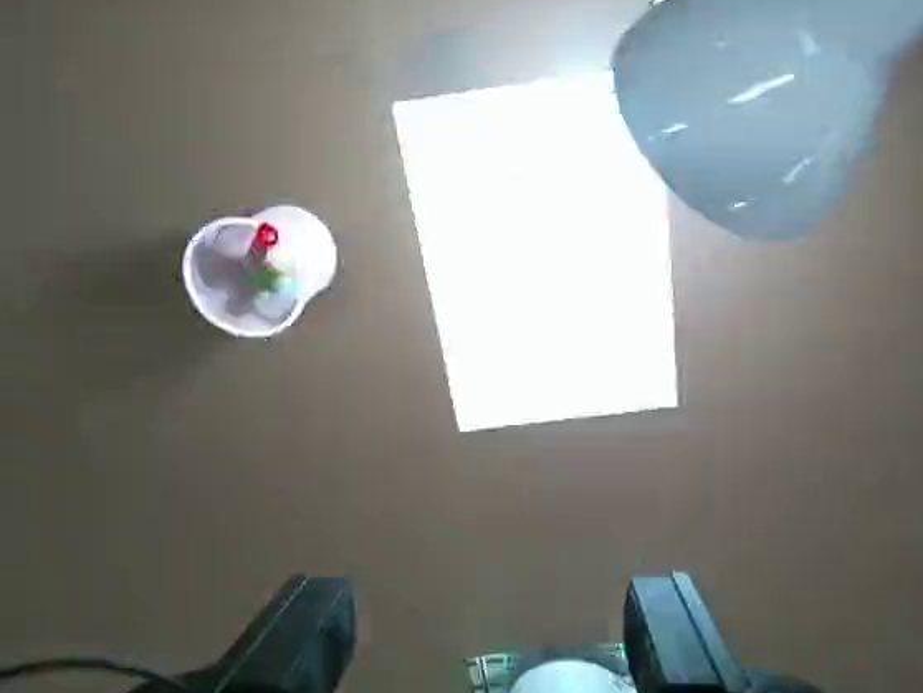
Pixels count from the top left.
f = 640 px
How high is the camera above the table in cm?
approx. 55.4 centimeters
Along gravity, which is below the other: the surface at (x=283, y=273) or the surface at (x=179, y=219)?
the surface at (x=179, y=219)
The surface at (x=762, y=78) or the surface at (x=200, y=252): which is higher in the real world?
the surface at (x=762, y=78)
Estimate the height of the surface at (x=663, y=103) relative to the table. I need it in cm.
approx. 30.1 centimeters
